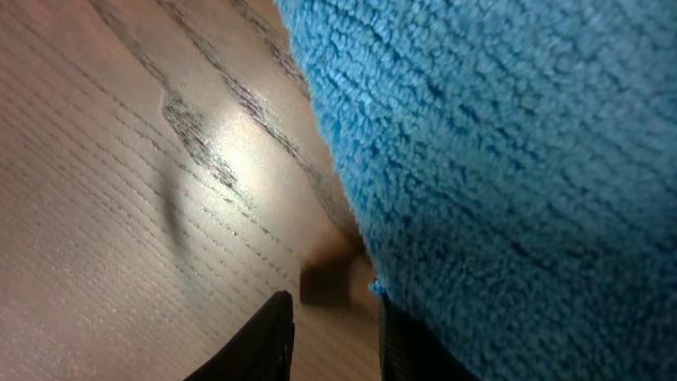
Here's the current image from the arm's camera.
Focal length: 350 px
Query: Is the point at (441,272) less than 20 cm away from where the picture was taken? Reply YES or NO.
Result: YES
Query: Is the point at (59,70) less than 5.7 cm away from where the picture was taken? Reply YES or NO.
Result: NO
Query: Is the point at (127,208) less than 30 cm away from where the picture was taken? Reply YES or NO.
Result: YES
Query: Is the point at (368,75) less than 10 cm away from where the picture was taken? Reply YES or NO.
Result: YES
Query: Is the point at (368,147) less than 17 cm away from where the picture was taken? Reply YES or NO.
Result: YES
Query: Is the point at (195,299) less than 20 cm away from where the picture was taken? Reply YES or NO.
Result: YES
